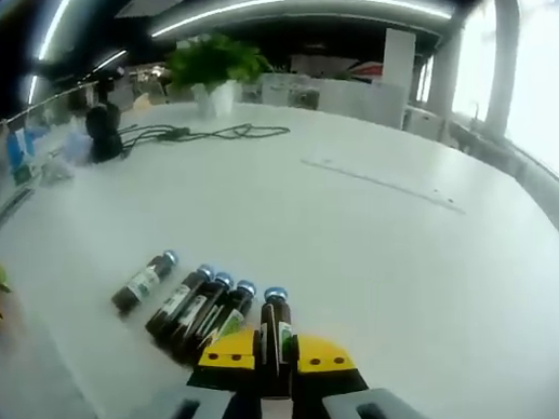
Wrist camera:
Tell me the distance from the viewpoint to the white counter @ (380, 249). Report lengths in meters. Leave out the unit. 0.211
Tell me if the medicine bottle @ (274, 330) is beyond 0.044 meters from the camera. yes
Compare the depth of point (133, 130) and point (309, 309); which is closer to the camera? point (309, 309)
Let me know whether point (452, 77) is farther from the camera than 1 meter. yes
